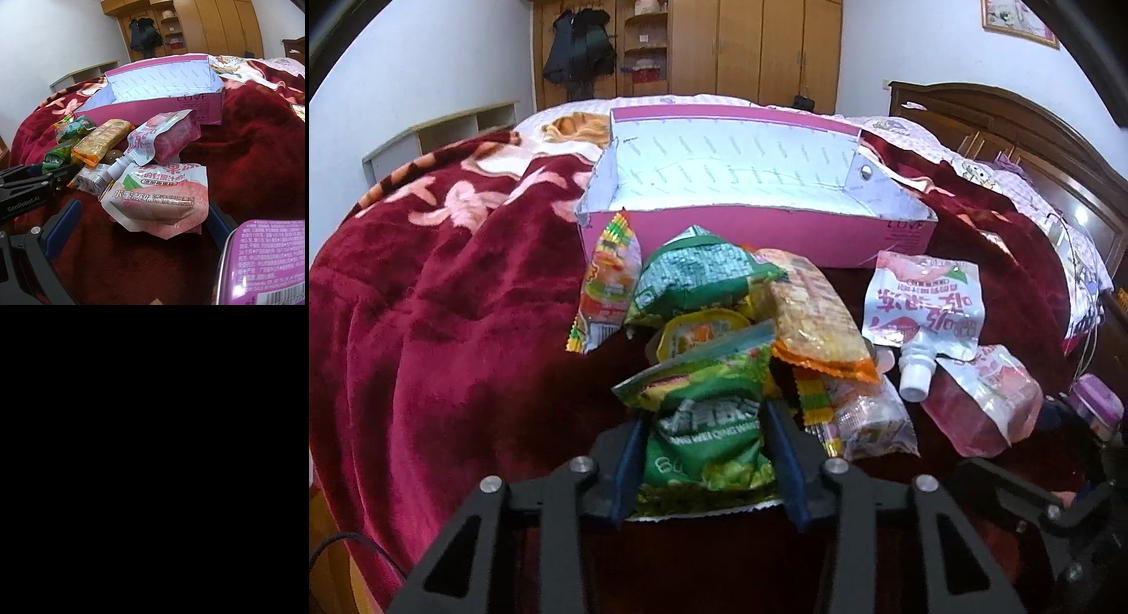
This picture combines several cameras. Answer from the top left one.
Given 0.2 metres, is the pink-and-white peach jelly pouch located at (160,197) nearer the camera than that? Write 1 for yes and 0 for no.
1
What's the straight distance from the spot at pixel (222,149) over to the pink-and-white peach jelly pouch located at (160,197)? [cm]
10.7 centimetres.
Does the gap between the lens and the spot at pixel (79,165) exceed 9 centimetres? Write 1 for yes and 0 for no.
1
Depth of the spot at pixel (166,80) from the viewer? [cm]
32.9 centimetres.
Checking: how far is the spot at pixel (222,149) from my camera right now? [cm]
15.7 centimetres.
